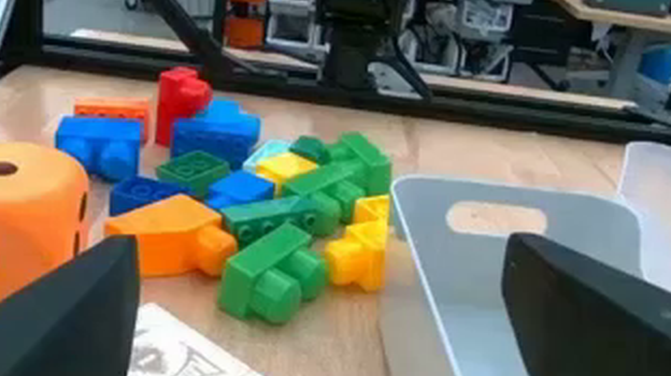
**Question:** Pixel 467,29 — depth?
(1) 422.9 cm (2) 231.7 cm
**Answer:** 2

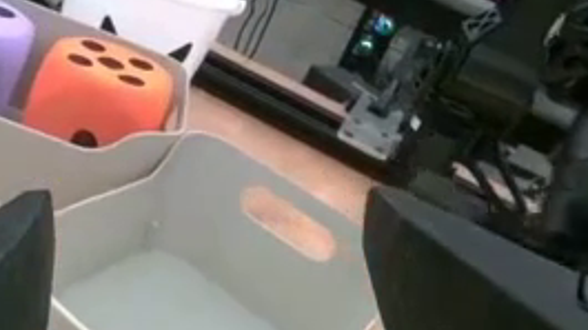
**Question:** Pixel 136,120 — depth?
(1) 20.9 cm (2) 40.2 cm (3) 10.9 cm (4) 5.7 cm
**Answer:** 2

